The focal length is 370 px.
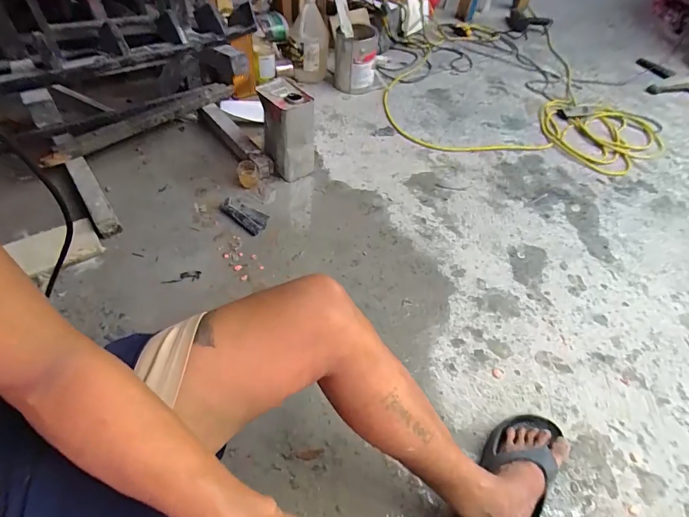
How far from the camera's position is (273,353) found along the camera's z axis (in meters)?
0.407

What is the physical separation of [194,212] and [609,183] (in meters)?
1.329

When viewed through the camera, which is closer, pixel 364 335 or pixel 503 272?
pixel 364 335

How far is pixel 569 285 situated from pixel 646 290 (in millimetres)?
213

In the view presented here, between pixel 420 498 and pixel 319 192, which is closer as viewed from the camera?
pixel 420 498

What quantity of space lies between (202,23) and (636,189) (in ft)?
4.801

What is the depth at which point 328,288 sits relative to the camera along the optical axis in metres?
0.439

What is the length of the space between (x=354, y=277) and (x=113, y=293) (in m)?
0.558

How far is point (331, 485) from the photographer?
627mm

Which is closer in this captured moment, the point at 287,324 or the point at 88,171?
the point at 287,324

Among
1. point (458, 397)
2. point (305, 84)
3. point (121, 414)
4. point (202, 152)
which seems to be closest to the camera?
point (121, 414)

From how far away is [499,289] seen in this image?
0.934 meters

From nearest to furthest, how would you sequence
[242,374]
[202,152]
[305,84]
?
[242,374] < [202,152] < [305,84]

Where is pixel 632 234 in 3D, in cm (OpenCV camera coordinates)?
(83.9, -6.9, 111.1)

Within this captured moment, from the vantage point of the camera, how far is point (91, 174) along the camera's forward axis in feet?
3.309

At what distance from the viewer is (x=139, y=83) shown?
1.410 metres

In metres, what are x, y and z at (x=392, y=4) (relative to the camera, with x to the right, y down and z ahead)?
(0.241, -1.297, 1.915)

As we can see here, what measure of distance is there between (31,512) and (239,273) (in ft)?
1.972

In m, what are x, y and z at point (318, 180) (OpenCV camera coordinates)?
(-0.084, -0.243, 1.149)

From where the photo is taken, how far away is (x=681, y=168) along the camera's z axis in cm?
138.0

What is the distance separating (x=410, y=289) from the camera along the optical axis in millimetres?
901

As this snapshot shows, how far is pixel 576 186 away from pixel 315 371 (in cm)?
118.6

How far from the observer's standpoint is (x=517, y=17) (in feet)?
7.372
